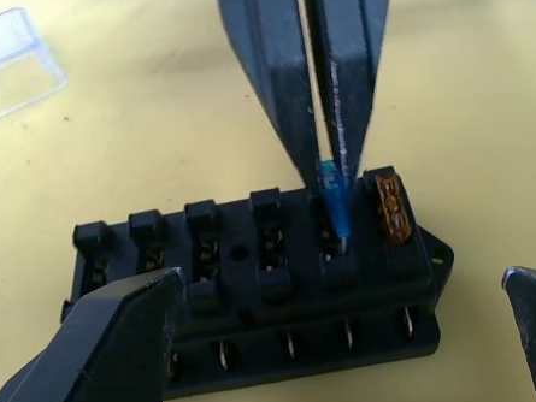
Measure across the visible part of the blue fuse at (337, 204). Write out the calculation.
True span ≈ 1.8 cm
Opposite edges: (335, 164), (339, 237)
Span in pixels = sqrt((339 - 335)^2 + (237 - 164)^2) = 73 px
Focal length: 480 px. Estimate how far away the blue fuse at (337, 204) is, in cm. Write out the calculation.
Distance = focal length * true span / span in pixels = 480 * 1.8 / 73 = 11.8 cm
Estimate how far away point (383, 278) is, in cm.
10.9
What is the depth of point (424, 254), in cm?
11.0
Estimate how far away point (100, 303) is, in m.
0.07
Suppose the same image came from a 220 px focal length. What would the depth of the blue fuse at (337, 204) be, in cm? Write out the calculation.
Distance = focal length * true span / span in pixels = 220 * 1.8 / 73 = 5.4 cm
